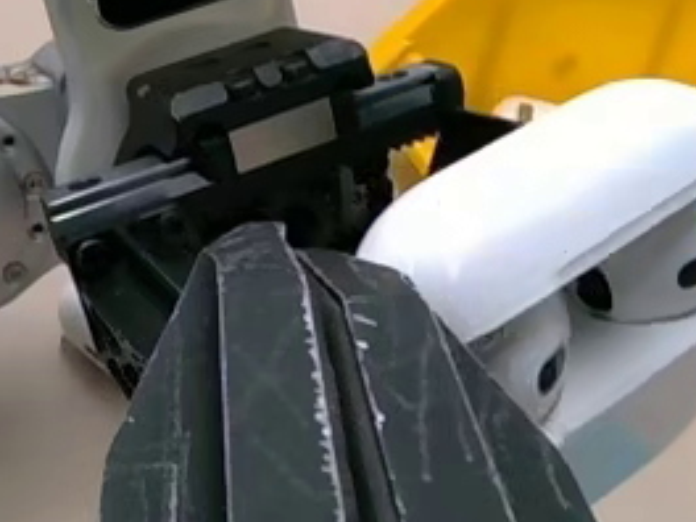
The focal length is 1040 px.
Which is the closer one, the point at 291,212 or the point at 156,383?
the point at 156,383

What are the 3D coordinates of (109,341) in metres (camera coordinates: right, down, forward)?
(-0.040, 0.013, 0.171)

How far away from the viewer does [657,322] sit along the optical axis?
136mm

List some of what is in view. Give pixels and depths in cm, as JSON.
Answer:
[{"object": "earbuds", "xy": [665, 270], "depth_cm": 13.2}]

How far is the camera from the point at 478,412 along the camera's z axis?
2.78 inches

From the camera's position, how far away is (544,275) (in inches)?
4.37

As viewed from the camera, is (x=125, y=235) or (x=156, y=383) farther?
(x=125, y=235)

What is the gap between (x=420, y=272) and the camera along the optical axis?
0.107 meters

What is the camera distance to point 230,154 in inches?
6.86

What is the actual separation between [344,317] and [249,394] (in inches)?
0.50

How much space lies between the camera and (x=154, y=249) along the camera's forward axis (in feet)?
0.552

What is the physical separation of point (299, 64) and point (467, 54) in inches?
10.33

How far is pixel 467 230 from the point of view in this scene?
0.356ft

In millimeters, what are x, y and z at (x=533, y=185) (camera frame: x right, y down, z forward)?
(19, -8, 113)

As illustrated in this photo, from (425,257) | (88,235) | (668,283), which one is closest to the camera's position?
(425,257)

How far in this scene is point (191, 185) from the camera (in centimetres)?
17.3

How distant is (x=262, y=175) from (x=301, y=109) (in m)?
0.013
